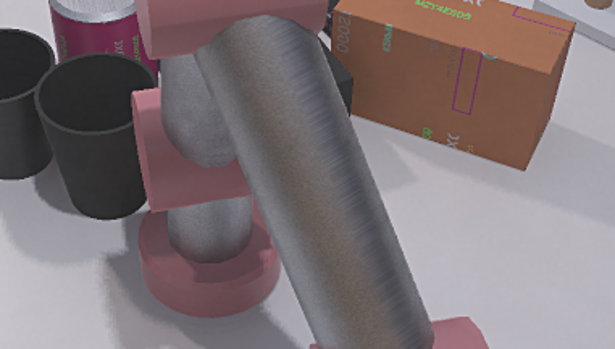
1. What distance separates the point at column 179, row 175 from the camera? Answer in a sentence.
The z-distance from the camera to the point at column 179, row 175 is 63.9 cm.
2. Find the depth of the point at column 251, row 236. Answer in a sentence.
The point at column 251, row 236 has a depth from the camera of 73.0 cm.
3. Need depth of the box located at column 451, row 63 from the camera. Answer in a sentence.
Seen from the camera, the box located at column 451, row 63 lies at a depth of 79.5 cm.
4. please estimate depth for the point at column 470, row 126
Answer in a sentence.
From where the picture was taken, the point at column 470, row 126 is about 82.5 cm away.
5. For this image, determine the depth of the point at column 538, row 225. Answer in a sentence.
The depth of the point at column 538, row 225 is 79.5 cm.
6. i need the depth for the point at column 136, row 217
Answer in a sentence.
The range from the camera to the point at column 136, row 217 is 78.6 cm.
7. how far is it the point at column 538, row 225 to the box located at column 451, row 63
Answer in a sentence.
The actual distance between the point at column 538, row 225 and the box located at column 451, row 63 is close to 12.9 cm.
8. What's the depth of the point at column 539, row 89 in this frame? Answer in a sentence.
Along the camera's viewing axis, the point at column 539, row 89 is 77.7 cm out.
